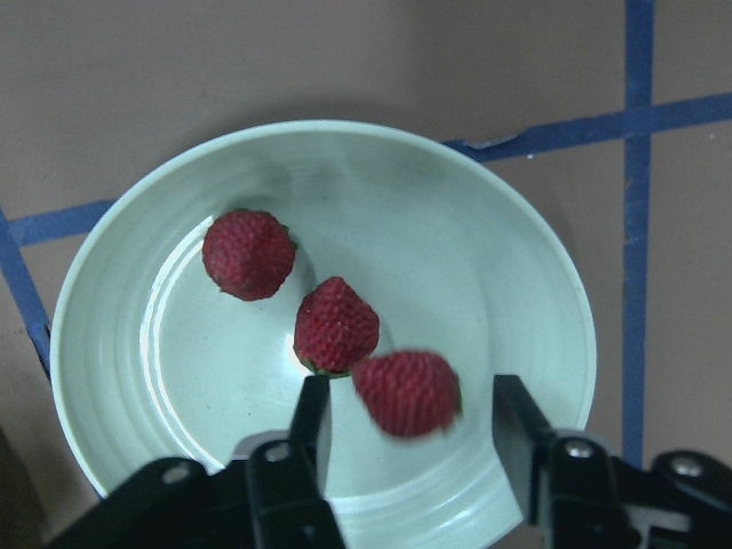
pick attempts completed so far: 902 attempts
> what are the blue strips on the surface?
looks like blue tape
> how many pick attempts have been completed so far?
902 pick attempts have been completed so far.
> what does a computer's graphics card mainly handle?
rendering images and video
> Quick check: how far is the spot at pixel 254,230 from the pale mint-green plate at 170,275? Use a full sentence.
The actual distance between the spot at pixel 254,230 and the pale mint-green plate at 170,275 is close to 41 millimetres.
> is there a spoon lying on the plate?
no, there isn't
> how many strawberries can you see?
three
